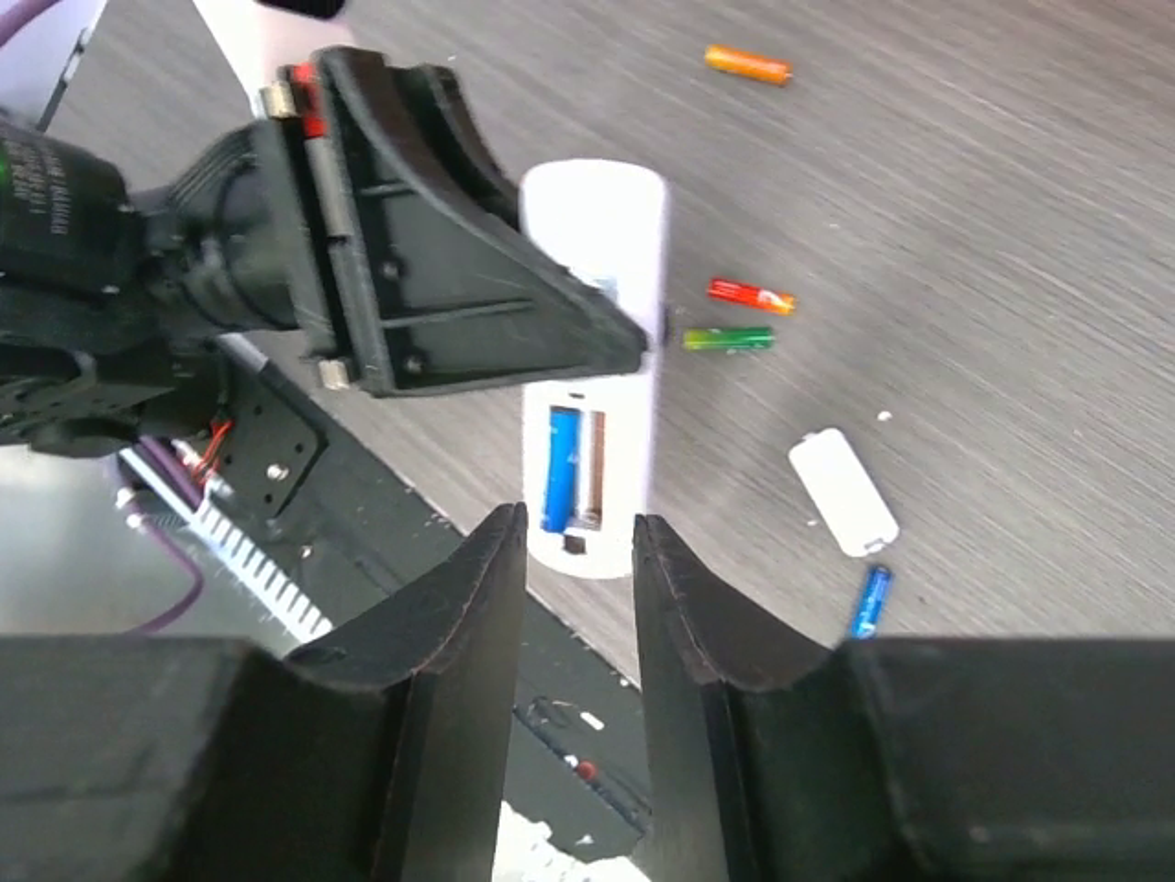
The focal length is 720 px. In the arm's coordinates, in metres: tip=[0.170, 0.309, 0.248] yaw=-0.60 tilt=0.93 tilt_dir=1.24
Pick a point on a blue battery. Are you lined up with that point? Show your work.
Blue battery: at (564, 421)
Going straight down, the gripper lands at: (738, 481)
Error right in the picture ~ -0.035 m
Error up in the picture ~ 0.025 m
Picture right, in the arm's axes = (cos(yaw), sin(yaw)) = (cos(-0.60), sin(-0.60)) = (0.825, -0.565)
Picture up, in the arm's axes = (-sin(yaw), cos(yaw)) = (0.565, 0.825)
Move = error right * picture right + error up * picture up = -0.035 * (0.825, -0.565) + 0.025 * (0.565, 0.825) = (-0.015, 0.040) m
Goal = tip + move = (0.170, 0.309) + (-0.015, 0.040) = (0.155, 0.349) m
Length of the move = sqrt((-0.015)**2 + 0.040**2) = 0.043 m
Lined up (within 0.02 m)? 0.043 >= 0.02, so no
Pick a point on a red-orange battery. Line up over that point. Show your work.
Red-orange battery: at (731, 293)
Going straight down, the gripper lands at: (738, 481)
Error right in the picture ~ -0.002 m
Error up in the picture ~ 0.093 m
Picture right, in the arm's axes = (cos(yaw), sin(yaw)) = (cos(-0.60), sin(-0.60)) = (0.825, -0.565)
Picture up, in the arm's axes = (-sin(yaw), cos(yaw)) = (0.565, 0.825)
Move = error right * picture right + error up * picture up = -0.002 * (0.825, -0.565) + 0.093 * (0.565, 0.825) = (0.051, 0.078) m
Goal = tip + move = (0.170, 0.309) + (0.051, 0.078) = (0.221, 0.387) m
Length of the move = sqrt(0.051**2 + 0.078**2) = 0.093 m
Lined up already (within 0.02 m)? 0.093 >= 0.02, so no
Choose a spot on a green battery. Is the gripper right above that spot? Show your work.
Green battery: at (700, 339)
Going straight down, the gripper lands at: (738, 481)
Error right in the picture ~ -0.018 m
Error up in the picture ~ 0.072 m
Picture right, in the arm's axes = (cos(yaw), sin(yaw)) = (cos(-0.60), sin(-0.60)) = (0.825, -0.565)
Picture up, in the arm's axes = (-sin(yaw), cos(yaw)) = (0.565, 0.825)
Move = error right * picture right + error up * picture up = -0.018 * (0.825, -0.565) + 0.072 * (0.565, 0.825) = (0.026, 0.070) m
Goal = tip + move = (0.170, 0.309) + (0.026, 0.070) = (0.196, 0.379) m
Length of the move = sqrt(0.026**2 + 0.070**2) = 0.075 m
Lined up (within 0.02 m)? 0.075 >= 0.02, so no
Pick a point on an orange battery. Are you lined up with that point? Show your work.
Orange battery: at (727, 59)
Going straight down, the gripper lands at: (738, 481)
Error right in the picture ~ -0.003 m
Error up in the picture ~ 0.209 m
Picture right, in the arm's axes = (cos(yaw), sin(yaw)) = (cos(-0.60), sin(-0.60)) = (0.825, -0.565)
Picture up, in the arm's axes = (-sin(yaw), cos(yaw)) = (0.565, 0.825)
Move = error right * picture right + error up * picture up = -0.003 * (0.825, -0.565) + 0.209 * (0.565, 0.825) = (0.116, 0.174) m
Goal = tip + move = (0.170, 0.309) + (0.116, 0.174) = (0.286, 0.483) m
Length of the move = sqrt(0.116**2 + 0.174**2) = 0.209 m
Lined up (within 0.02 m)? 0.209 >= 0.02, so no
